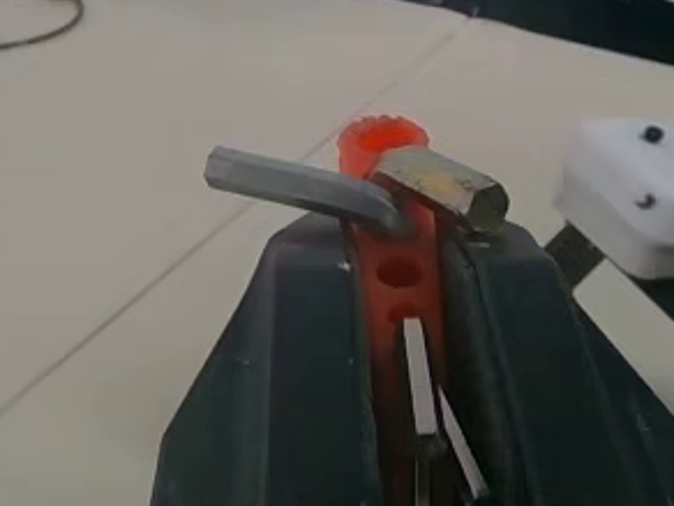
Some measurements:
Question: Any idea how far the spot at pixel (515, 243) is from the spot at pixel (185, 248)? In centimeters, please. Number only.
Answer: 35.0

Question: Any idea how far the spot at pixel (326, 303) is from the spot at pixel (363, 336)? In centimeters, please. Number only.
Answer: 0.4

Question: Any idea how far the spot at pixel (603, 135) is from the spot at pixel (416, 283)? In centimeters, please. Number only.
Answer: 19.5

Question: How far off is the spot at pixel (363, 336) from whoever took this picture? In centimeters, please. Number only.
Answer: 7.2

